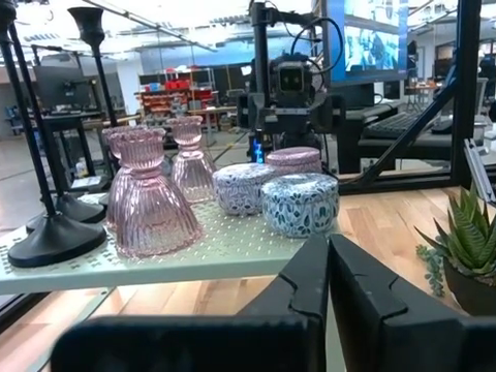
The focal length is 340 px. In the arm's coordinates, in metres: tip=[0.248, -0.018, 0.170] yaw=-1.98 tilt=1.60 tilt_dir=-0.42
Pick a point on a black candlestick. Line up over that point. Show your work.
Black candlestick: pixel (63, 238)
Where the gripper would land: below the picture
Offset right in the picture ≈ -0.214 m
Offset up in the picture ≈ 0.156 m
Picture right, in the arm's axes = (cos(yaw), sin(yaw)) = (cos(-1.98), sin(-1.98)) = (-0.398, -0.917)
Picture up, in the arm's axes = (-sin(yaw), cos(yaw)) = (0.917, -0.398)
Move = offset right × picture right + offset up × picture up = -0.214 × (-0.398, -0.917) + 0.156 × (0.917, -0.398) = (0.228, 0.134) m
Goal = tip + move = (0.248, -0.018) + (0.228, 0.134) = (0.476, 0.116) m
Distance to move = √(0.228² + 0.134²) = 0.264 m
Lined up before the move (within 0.02 m)? 0.264 ≥ 0.02, so no
